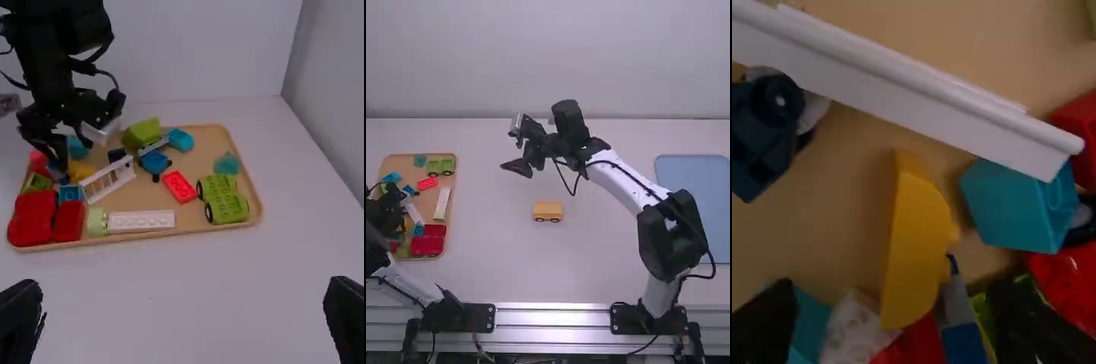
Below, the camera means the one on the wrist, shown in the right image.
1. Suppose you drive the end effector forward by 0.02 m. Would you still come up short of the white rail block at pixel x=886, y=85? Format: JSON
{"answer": false}
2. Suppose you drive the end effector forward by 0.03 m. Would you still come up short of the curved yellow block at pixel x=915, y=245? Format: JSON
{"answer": false}
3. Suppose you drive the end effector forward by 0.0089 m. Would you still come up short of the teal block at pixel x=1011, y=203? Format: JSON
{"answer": true}
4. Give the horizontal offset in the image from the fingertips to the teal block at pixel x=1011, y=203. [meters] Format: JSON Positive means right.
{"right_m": 0.04}
